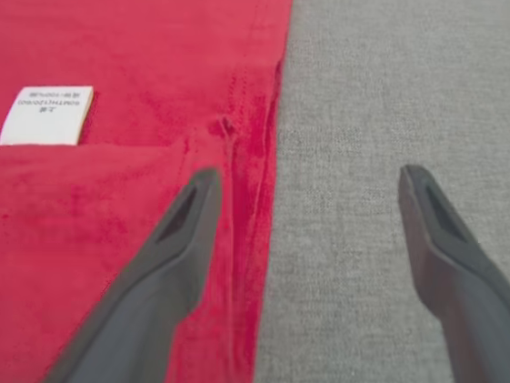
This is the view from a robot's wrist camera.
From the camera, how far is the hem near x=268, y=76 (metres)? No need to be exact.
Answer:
0.18
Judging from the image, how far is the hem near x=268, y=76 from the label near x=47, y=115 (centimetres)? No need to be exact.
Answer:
8
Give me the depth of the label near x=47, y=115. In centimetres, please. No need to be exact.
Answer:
16
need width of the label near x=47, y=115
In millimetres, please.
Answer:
28
